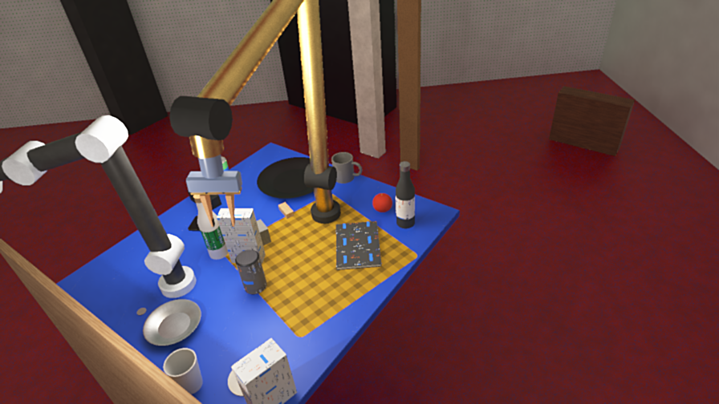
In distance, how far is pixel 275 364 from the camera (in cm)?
101.2

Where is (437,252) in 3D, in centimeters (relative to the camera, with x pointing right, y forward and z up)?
(40.6, 247.2, -26.0)

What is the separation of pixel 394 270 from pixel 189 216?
0.762 m

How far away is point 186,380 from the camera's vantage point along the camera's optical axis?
1089 millimetres

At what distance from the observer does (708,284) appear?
7.172ft

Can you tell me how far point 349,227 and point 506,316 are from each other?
0.998m

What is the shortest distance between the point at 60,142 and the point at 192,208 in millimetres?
627

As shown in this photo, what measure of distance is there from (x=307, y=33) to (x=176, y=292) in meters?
0.811

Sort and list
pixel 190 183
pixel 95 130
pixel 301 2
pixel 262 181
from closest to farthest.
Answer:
pixel 190 183, pixel 95 130, pixel 301 2, pixel 262 181

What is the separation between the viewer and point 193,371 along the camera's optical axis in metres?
1.093

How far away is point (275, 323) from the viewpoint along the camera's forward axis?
127.9 cm

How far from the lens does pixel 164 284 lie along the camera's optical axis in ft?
4.508

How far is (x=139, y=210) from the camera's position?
47.32 inches

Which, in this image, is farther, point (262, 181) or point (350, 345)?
point (262, 181)

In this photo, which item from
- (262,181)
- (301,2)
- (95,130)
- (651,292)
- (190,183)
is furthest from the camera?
(651,292)

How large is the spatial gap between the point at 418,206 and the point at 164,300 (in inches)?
33.40

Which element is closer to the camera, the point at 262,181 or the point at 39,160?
the point at 39,160

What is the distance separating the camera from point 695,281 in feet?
7.226

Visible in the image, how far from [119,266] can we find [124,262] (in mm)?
19

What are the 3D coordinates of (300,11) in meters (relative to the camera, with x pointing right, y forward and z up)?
(-0.155, 1.249, 0.500)

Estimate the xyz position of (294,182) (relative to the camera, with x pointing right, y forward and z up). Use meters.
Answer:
(-0.241, 1.779, 0.073)

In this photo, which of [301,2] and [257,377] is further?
[301,2]

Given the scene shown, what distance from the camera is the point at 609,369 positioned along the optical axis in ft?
6.212
